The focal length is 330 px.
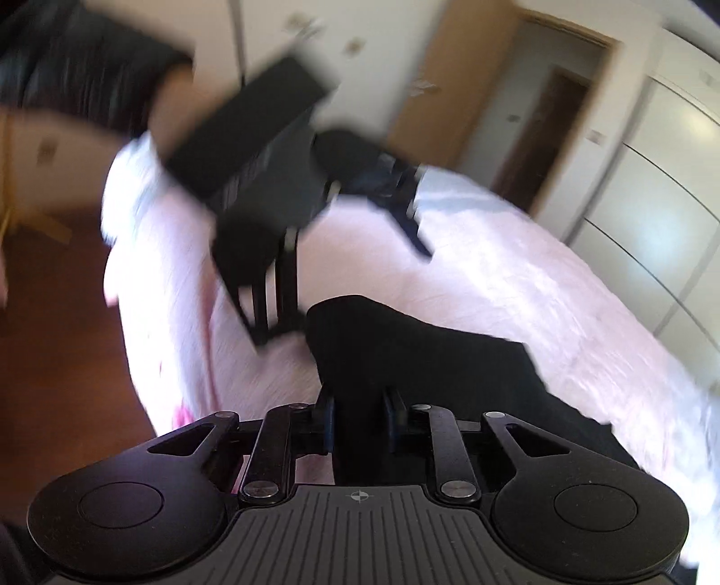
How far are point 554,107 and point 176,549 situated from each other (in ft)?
11.21

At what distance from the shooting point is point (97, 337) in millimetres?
935

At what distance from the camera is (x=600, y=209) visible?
1711 mm

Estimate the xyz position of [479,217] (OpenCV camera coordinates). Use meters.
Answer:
(0.341, -0.285, 0.938)

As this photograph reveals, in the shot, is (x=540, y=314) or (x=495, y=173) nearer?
(x=540, y=314)

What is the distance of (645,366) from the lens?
0.63 metres

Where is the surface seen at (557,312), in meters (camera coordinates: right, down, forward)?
(0.397, 0.000, 0.617)

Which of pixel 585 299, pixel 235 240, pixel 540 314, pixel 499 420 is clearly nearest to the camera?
pixel 499 420

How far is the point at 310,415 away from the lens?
9.5 cm

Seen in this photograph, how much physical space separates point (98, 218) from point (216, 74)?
3.046ft

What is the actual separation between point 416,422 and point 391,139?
218.9 cm

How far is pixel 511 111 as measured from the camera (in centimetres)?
256.2

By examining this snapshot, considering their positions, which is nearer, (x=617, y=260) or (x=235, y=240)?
(x=235, y=240)

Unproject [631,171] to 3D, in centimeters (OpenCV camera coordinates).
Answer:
(167.7, -88.8, 148.7)

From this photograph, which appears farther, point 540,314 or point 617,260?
point 617,260

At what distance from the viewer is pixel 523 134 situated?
8.468 ft

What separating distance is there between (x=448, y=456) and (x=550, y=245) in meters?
1.26

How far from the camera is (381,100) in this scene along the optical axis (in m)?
1.77

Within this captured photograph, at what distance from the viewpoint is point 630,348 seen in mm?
678

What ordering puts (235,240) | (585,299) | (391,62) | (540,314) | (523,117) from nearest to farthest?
(235,240), (540,314), (585,299), (391,62), (523,117)

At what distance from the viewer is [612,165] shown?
1.57 metres

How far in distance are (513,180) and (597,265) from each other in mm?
1350

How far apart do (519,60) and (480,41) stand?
98.1cm
